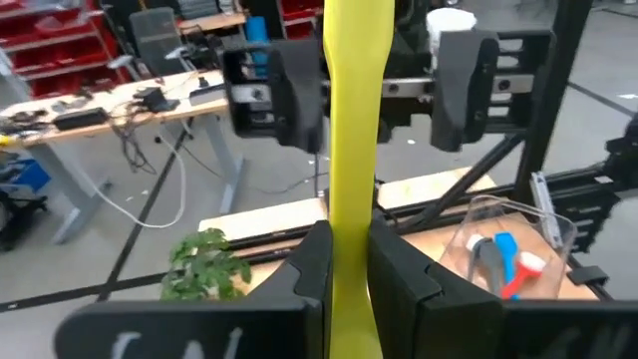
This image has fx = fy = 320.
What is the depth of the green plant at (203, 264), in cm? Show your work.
Real span ≈ 14.4 cm
Endpoints: (170, 264), (247, 264)
Apparent span = 247 - 170 = 77 px
Distance from the camera = focal length × real span / apparent span = 320 × 14.4 / 77 = 59.8 cm
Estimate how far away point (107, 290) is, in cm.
186.3
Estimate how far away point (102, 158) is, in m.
3.178
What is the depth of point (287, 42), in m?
0.173
